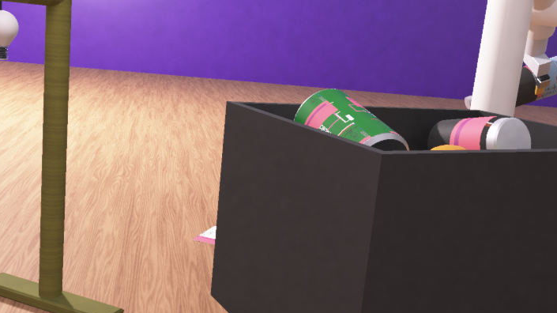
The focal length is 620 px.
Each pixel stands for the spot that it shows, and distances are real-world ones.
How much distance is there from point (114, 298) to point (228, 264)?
0.424 feet

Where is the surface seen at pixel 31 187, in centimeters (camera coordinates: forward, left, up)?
(105.0, 41.4, -5.2)

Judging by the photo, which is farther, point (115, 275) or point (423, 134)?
point (423, 134)

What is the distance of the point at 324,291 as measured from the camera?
506 millimetres

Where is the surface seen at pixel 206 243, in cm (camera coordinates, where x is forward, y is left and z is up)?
(86.8, 10.0, -12.0)

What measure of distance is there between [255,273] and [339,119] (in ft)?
0.56

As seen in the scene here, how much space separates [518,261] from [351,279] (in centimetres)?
17.1

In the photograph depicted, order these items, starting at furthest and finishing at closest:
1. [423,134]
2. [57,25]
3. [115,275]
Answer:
[423,134] > [115,275] > [57,25]

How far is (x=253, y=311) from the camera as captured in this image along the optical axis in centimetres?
61.4

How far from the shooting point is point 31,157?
1.26 m

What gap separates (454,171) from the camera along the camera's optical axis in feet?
1.58

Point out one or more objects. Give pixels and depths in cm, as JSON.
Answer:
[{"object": "bulb", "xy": [1, 32], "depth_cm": 51.5}]

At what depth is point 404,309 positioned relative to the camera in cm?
48.8

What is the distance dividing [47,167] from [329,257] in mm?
293

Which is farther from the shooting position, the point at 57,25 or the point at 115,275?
the point at 115,275

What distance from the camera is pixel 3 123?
5.196 feet

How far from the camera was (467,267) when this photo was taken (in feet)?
1.69

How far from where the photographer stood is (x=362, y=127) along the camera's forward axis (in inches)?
22.87
